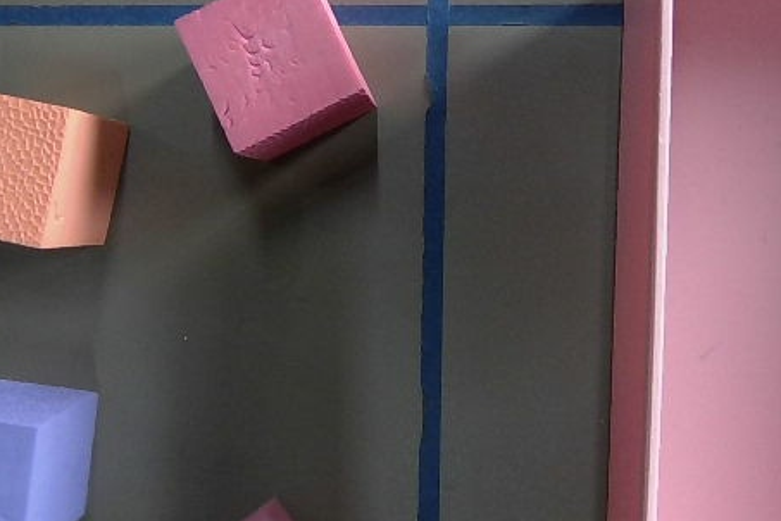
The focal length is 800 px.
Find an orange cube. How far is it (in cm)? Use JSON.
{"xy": [19, 171], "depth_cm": 33.1}
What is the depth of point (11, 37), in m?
0.396
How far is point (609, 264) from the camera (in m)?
0.373
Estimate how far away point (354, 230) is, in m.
0.382
